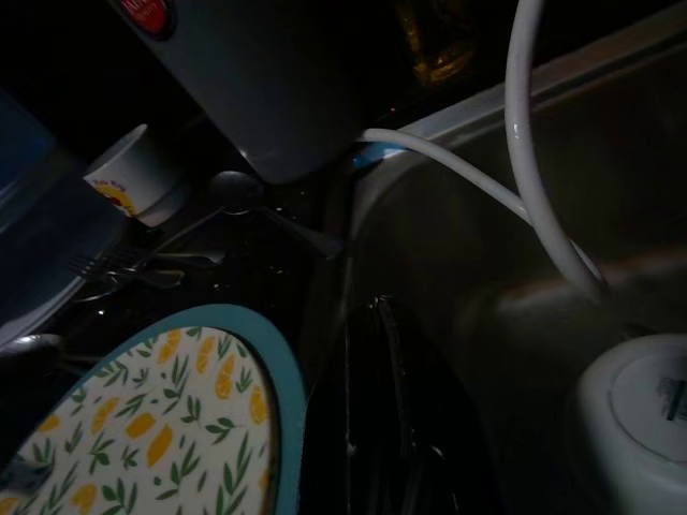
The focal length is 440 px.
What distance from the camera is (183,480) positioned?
0.571ft

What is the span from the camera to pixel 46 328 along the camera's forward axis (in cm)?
40.1

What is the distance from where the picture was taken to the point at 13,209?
1.274 feet

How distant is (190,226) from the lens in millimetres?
395

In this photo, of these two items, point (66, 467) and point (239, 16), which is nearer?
point (66, 467)

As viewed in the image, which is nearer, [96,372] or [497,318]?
[96,372]

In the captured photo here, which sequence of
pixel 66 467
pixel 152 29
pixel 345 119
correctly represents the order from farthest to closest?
pixel 345 119 → pixel 152 29 → pixel 66 467

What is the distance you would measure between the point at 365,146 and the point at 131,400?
249 mm

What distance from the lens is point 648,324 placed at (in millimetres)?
345

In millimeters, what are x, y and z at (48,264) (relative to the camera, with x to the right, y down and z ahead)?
(-308, 20, 438)

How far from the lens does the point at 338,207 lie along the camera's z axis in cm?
33.1

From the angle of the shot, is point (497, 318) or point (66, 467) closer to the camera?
point (66, 467)

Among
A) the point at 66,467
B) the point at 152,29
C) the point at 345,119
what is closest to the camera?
the point at 66,467

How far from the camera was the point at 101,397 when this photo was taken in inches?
9.56

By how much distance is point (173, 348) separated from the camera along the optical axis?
0.782 ft

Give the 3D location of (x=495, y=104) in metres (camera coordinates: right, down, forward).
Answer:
(0.104, -0.102, 0.315)

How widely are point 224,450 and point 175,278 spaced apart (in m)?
0.198

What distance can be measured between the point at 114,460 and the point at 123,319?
0.504ft

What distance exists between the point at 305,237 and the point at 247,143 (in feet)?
0.325

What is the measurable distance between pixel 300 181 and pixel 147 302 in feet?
0.503

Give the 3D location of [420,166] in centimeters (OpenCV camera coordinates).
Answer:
(5.3, -6.0, 33.3)

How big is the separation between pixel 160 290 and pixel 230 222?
77mm

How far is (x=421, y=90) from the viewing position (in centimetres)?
35.5
